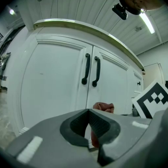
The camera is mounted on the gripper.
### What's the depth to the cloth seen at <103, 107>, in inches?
5.7 in from the camera.

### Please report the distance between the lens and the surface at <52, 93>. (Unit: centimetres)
Estimated at 13.8 cm.

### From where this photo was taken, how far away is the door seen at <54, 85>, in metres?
0.142 m, roughly.

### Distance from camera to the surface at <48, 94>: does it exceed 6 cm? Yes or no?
yes

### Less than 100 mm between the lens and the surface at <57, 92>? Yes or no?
no

